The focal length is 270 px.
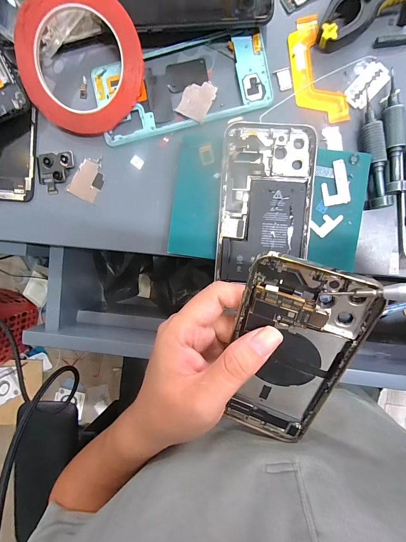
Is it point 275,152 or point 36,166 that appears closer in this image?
point 275,152

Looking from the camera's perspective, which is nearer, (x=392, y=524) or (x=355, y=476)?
(x=392, y=524)

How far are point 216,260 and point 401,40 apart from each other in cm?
25.2

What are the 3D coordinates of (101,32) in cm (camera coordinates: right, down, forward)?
(-9.6, -22.5, 25.2)

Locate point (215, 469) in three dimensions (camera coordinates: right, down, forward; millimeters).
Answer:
(9, 150, 203)

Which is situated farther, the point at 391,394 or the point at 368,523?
the point at 391,394

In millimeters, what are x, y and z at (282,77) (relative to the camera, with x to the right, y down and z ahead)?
(74, -178, 246)

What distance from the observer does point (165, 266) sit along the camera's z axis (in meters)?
0.353

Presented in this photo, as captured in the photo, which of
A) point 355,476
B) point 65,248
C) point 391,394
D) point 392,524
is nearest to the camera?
point 392,524

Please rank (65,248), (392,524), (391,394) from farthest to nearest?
(391,394), (65,248), (392,524)

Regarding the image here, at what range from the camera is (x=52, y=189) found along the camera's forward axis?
267 mm

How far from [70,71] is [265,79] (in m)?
0.187

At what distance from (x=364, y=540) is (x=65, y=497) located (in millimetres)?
286

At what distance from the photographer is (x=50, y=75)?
0.860ft

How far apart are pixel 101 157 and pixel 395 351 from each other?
406mm

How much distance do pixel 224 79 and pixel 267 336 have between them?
0.234 meters

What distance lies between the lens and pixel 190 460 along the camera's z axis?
21.6 centimetres

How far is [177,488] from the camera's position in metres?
0.197

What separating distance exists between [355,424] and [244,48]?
1.140ft

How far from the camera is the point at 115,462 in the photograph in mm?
242

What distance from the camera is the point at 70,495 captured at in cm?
28.3

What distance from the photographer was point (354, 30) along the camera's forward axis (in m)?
0.229

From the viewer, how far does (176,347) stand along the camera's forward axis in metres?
0.184
